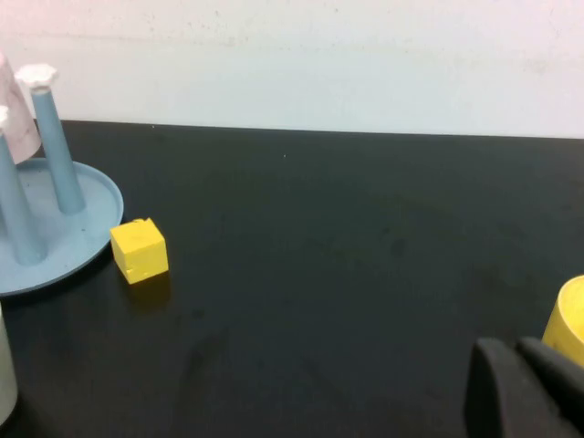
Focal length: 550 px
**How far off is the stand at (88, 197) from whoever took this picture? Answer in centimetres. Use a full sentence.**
From the lens, the stand at (88, 197) is about 44 centimetres away.

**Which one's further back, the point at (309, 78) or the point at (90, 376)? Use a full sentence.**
Of the pair the point at (309, 78) and the point at (90, 376), the one farther out is the point at (309, 78).

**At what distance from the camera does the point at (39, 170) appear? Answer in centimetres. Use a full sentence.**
The camera is separated from the point at (39, 170) by 45 centimetres.

